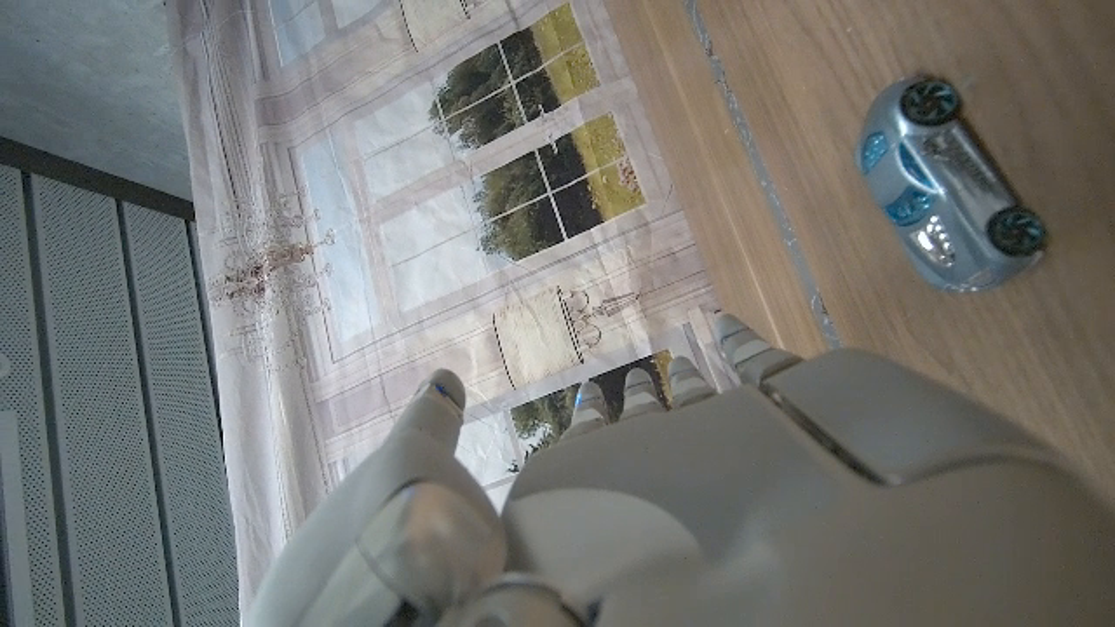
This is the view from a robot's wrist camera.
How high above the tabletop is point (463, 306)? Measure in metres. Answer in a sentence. Measured up from the tabletop, point (463, 306) is at 0.352m.
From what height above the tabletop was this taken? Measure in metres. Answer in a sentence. The lens's height over the tabletop is 0.128m.
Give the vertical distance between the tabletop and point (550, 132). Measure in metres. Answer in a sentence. Point (550, 132) is 0.140m above the tabletop.
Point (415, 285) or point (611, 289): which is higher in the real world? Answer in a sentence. The one that's higher is point (415, 285).
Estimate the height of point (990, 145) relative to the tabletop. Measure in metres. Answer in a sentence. Measured up from the tabletop, point (990, 145) is at 0.000m.
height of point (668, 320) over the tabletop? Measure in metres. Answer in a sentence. Relative to the tabletop, the height of point (668, 320) is 0.069m.
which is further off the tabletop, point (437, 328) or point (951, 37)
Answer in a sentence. The one that's higher is point (437, 328).
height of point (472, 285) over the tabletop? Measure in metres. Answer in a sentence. Point (472, 285) is 0.329m above the tabletop.
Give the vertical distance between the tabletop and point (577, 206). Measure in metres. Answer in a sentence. Relative to the tabletop, the height of point (577, 206) is 0.138m.
